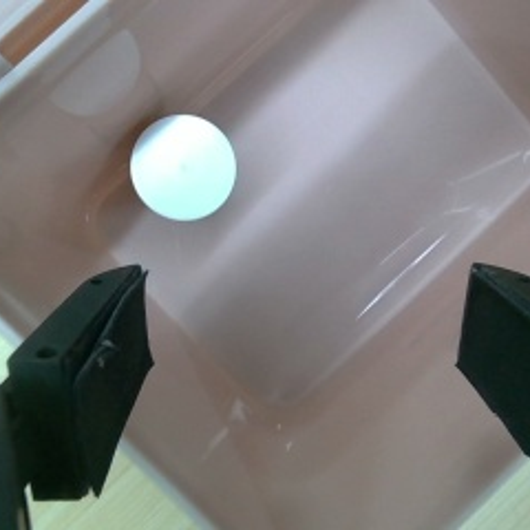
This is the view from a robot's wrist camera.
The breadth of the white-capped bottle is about 4.0 centimetres.
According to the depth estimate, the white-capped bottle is 18.0 centimetres from the camera.
